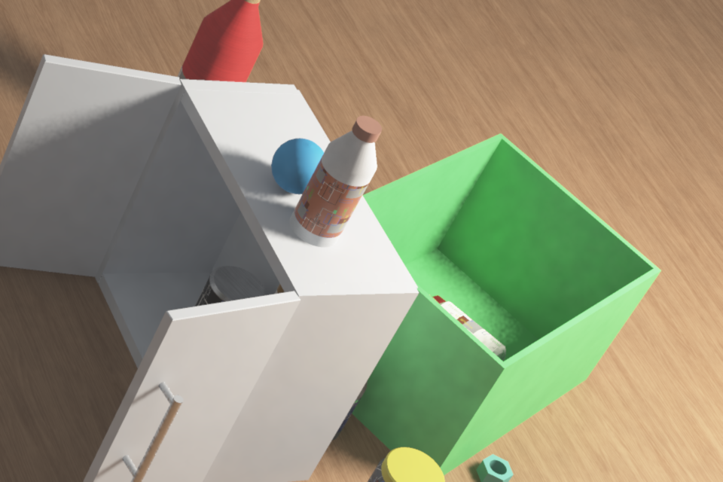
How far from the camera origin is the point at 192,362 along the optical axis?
201.6 centimetres

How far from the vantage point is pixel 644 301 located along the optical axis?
9.579 feet

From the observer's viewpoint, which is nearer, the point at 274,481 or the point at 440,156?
the point at 274,481

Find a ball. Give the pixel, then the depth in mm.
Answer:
[295, 164], 2137 mm

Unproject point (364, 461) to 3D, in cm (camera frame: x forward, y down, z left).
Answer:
(239.4, 27.7, -0.3)

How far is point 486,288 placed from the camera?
2760 millimetres

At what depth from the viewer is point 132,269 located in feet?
8.025

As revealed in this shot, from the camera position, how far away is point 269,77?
295.3cm

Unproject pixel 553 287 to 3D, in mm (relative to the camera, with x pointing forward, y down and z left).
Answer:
(2689, 66, -271)

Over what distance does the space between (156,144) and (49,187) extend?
0.140 metres

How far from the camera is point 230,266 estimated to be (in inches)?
93.04

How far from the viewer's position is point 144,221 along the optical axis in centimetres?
238.7

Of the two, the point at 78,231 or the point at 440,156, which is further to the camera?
the point at 440,156

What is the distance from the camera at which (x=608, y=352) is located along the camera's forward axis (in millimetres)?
2784

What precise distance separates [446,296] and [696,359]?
421mm

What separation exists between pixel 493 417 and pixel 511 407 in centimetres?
5.0

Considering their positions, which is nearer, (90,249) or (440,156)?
(90,249)

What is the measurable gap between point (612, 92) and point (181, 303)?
119.7 cm
